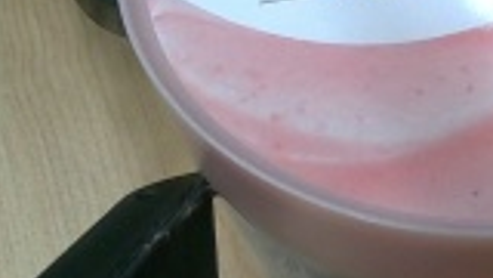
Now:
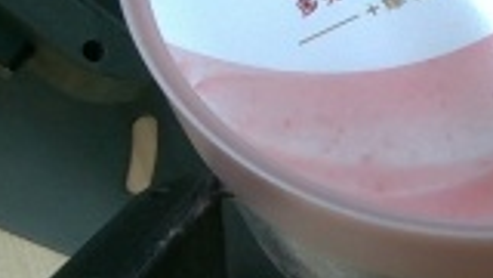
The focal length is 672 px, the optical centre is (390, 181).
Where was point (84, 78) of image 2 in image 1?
moved
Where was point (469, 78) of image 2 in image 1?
moved
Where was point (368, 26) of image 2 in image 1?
moved
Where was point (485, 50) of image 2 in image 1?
moved
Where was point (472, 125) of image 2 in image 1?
moved
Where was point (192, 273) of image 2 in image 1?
on the gripper
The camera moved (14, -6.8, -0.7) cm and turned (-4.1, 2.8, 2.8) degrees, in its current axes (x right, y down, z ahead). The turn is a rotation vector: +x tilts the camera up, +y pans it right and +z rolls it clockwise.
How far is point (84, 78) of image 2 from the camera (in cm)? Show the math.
Same point in image 1: it moved, so can't triangulate
Depth ≈ 10.2 cm
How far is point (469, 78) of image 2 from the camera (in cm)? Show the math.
Same point in image 1: it moved, so can't triangulate
Depth ≈ 6.8 cm
